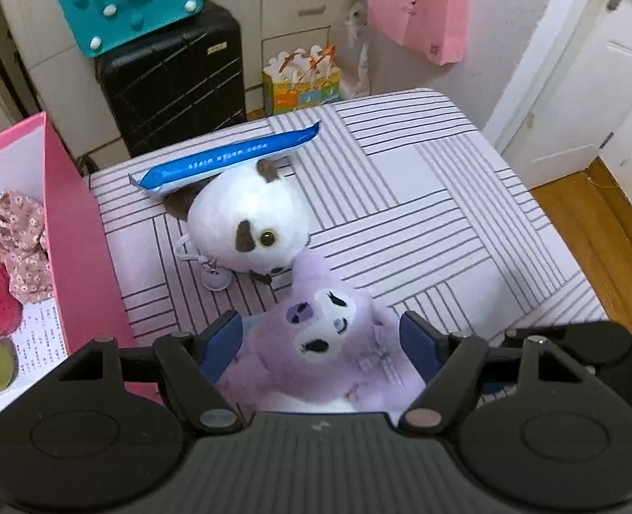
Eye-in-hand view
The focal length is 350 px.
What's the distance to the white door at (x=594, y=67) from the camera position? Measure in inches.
about 23.9 in

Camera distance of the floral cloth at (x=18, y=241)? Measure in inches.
about 7.4 in

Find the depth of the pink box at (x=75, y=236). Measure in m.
about 0.170 m

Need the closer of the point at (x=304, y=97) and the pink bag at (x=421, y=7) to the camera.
the pink bag at (x=421, y=7)

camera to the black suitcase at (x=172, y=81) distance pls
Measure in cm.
about 69.7 cm

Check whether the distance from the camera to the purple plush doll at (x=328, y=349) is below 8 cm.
no

